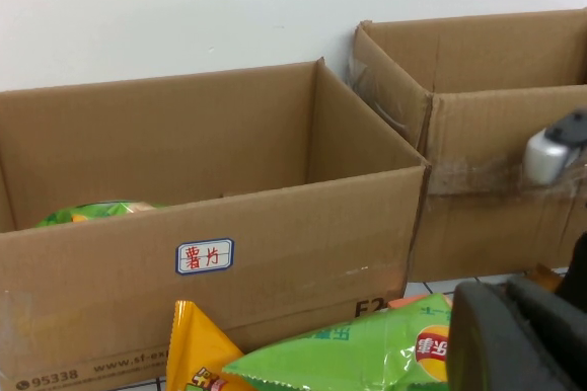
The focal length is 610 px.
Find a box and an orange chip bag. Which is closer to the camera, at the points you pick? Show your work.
Box: pixel (507, 228), depth ≈ 52.9 cm
Orange chip bag: pixel (200, 347), depth ≈ 35.8 cm
Comparison: 35.8 < 52.9
Closer to the camera: orange chip bag
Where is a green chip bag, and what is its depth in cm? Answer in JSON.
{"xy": [382, 358], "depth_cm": 31.6}
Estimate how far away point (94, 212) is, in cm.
43.6
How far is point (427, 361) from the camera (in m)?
0.311
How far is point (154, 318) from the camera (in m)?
0.419
